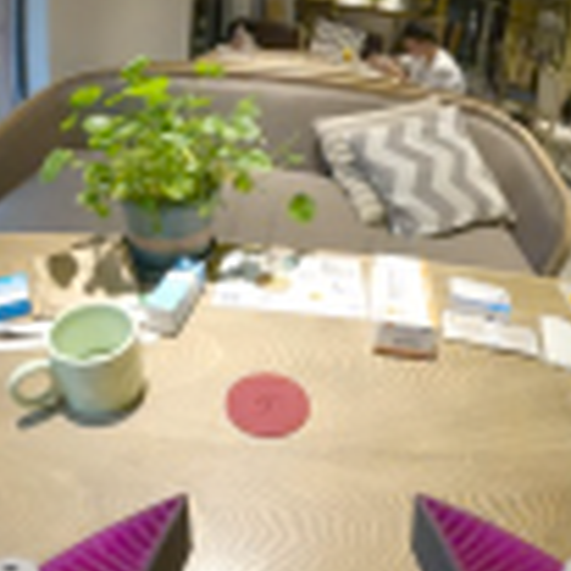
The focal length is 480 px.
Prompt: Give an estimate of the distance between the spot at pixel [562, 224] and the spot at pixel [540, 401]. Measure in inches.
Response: 33.4 in

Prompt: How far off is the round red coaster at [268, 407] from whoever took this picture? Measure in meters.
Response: 0.507 m

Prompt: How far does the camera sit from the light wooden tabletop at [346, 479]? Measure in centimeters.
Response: 43.6 cm

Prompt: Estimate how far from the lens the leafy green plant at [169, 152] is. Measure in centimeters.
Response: 58.6 cm

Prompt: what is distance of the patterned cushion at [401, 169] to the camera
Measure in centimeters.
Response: 136.3 cm

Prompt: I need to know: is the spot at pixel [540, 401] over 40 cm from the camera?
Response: Yes

